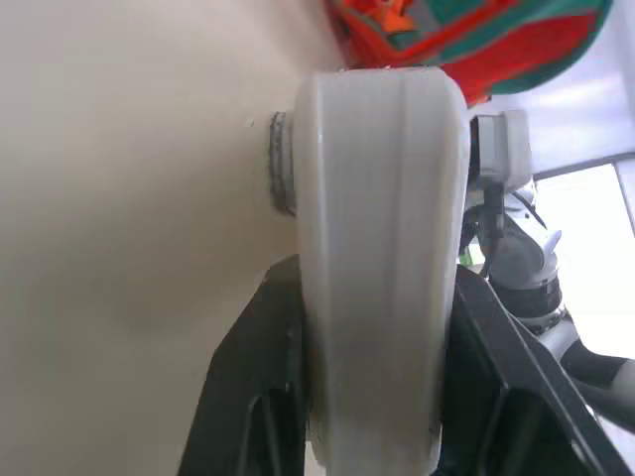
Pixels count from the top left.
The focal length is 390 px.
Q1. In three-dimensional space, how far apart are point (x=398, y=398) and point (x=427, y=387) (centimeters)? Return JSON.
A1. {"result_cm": 0.5}

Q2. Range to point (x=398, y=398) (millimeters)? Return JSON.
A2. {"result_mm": 66}

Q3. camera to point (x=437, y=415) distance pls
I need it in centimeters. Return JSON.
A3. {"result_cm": 6.8}

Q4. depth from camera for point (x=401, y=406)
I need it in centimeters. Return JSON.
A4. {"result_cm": 6.6}

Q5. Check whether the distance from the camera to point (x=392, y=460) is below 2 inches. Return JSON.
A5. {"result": false}

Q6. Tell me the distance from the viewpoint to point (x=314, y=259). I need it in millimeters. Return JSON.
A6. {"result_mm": 62}

